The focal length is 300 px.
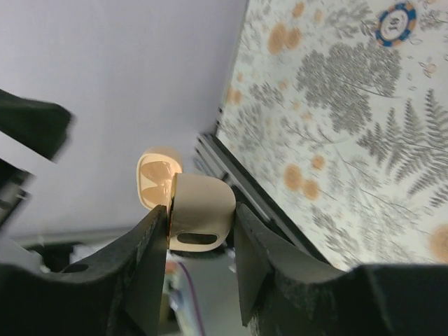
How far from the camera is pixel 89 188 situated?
71.7 centimetres

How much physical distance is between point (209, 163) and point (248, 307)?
2.033 ft

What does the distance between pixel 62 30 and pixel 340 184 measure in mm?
534

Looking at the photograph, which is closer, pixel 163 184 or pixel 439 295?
pixel 439 295

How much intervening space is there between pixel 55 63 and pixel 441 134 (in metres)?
0.60

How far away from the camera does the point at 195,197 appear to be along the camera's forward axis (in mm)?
127

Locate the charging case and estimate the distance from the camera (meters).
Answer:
[200,210], 0.127 meters

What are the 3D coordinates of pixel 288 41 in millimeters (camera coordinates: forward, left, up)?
(459, -95, 188)

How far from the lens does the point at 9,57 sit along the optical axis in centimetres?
51.5

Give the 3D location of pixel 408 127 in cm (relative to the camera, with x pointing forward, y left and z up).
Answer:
(30.4, -17.7, 3.9)

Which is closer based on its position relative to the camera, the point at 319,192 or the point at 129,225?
the point at 319,192

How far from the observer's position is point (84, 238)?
0.77 metres

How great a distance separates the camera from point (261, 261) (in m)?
0.08

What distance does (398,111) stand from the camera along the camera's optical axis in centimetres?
31.3

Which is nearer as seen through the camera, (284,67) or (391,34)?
(391,34)

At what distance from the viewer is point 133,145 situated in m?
0.70

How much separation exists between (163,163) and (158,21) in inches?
21.32

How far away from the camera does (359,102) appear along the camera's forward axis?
351 millimetres
